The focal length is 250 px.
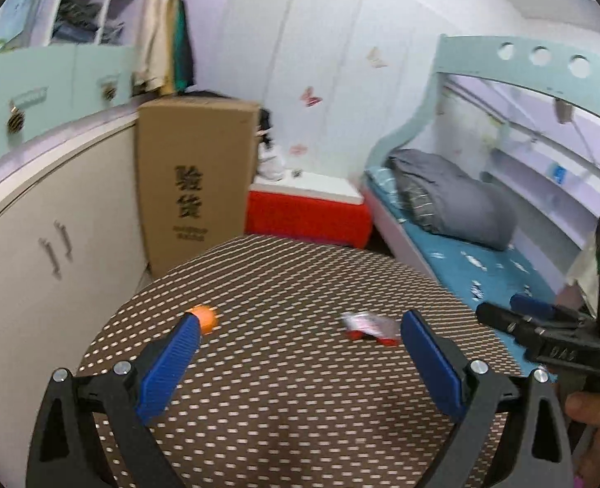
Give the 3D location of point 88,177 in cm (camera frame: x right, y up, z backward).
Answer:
(-58.9, 18.6, -50.5)

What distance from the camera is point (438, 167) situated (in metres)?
1.429

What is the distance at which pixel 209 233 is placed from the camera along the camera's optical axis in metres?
1.019

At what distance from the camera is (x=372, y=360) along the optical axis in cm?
25.0

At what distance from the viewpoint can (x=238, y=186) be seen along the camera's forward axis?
929 millimetres

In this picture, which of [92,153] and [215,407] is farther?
[92,153]

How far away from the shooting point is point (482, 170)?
1757 mm

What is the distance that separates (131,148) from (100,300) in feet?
1.804

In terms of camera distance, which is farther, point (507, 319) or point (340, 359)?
point (340, 359)

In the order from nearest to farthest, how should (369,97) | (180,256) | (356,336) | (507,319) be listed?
1. (507,319)
2. (356,336)
3. (180,256)
4. (369,97)

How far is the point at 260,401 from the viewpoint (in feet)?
0.627

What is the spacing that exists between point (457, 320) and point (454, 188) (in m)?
1.173

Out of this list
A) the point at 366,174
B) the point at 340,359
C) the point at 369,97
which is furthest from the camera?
the point at 366,174

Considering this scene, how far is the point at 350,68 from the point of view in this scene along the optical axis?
1265mm

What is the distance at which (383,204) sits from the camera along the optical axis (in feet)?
4.763

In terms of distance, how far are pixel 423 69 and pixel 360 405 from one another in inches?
73.76

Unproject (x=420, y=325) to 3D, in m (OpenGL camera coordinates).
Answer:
(0.050, -0.034, -0.093)

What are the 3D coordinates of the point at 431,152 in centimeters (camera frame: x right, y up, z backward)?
(99.8, 68.8, -164.4)

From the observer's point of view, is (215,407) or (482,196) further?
(482,196)

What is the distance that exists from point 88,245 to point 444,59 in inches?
81.74

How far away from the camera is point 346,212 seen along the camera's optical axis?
145.1 centimetres

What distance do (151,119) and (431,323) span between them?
3.172 feet

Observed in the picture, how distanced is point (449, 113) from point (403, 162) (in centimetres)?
63.2
